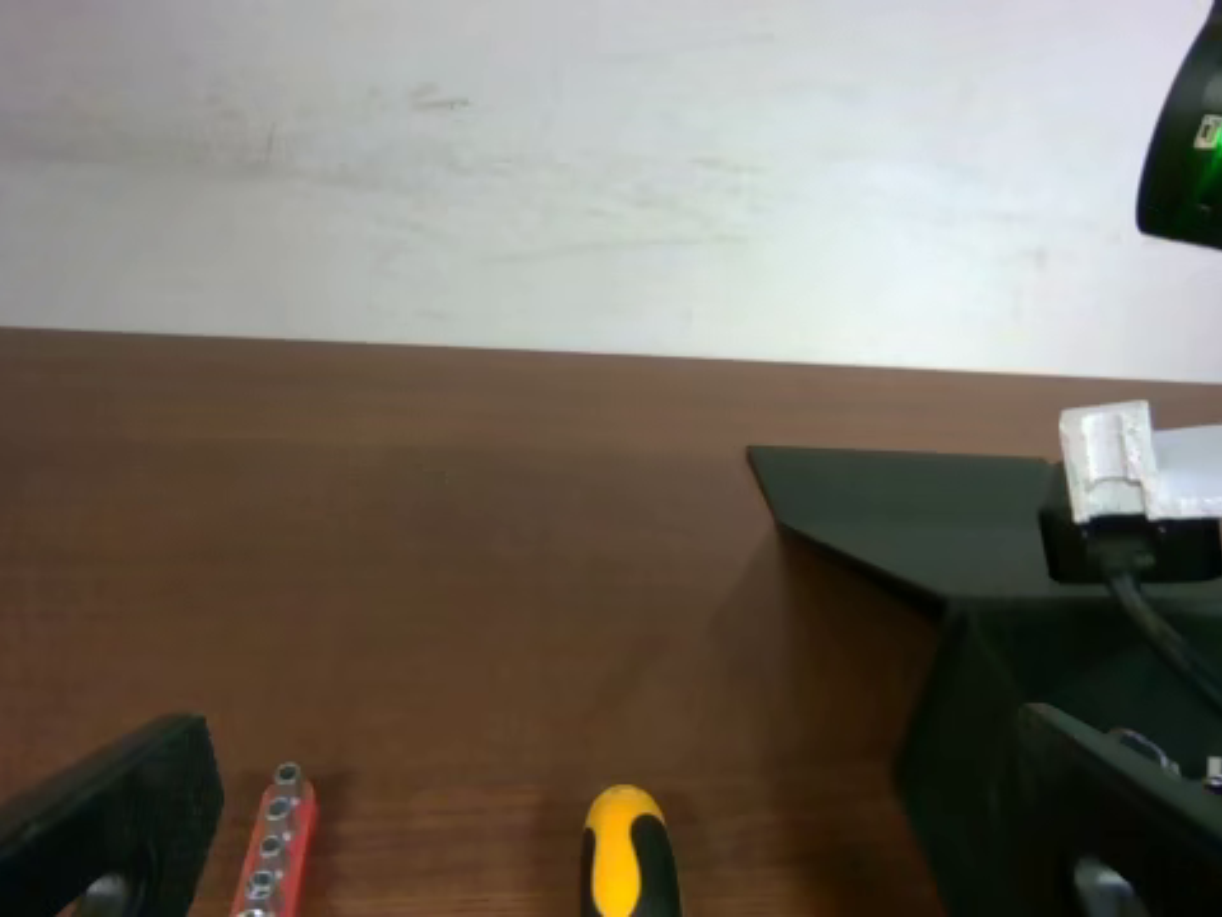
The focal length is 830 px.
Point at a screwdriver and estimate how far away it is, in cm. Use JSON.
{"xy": [630, 869], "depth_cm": 23.5}
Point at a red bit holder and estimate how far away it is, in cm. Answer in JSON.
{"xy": [286, 824], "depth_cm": 25.4}
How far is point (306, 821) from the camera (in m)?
0.26
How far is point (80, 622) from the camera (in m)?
0.34
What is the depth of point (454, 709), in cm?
32.0
